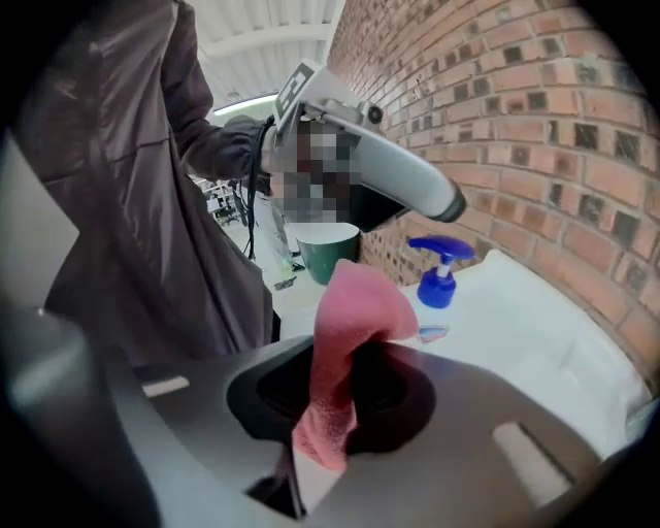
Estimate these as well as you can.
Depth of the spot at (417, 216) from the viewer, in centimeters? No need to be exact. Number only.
60
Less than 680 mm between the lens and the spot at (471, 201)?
Yes
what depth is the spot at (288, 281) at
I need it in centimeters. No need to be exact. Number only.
171
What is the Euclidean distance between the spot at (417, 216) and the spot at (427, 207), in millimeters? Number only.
640
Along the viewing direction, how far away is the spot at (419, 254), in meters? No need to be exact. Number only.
0.64
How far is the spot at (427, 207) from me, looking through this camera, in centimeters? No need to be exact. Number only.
7
